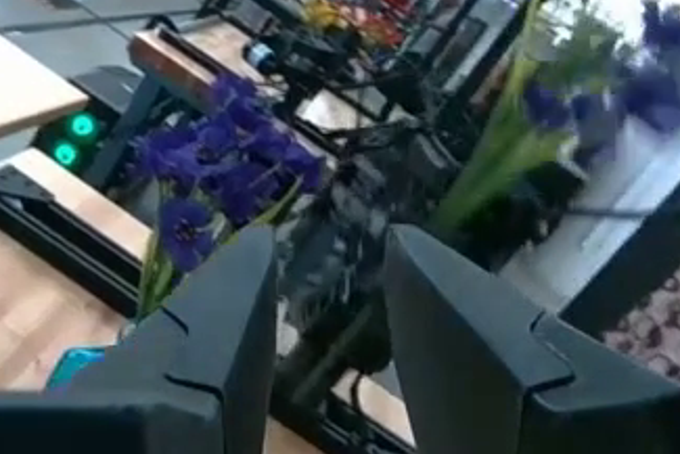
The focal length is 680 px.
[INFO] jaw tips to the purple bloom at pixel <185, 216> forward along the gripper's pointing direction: 23.7 centimetres.
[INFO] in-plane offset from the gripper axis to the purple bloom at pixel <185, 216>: 6.1 centimetres left and 10.9 centimetres down.
